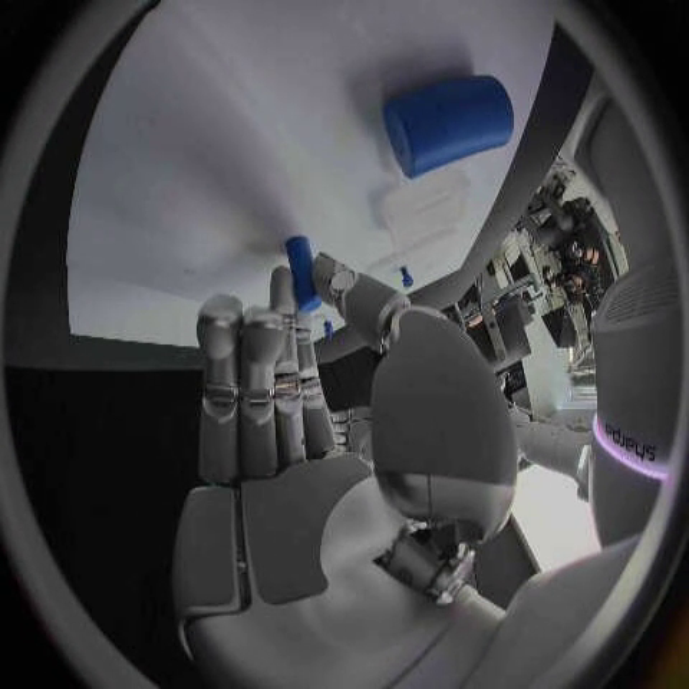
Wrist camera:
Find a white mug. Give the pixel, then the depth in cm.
I can't answer that: there isn't a white mug in the photo.
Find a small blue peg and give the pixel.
<300, 269>
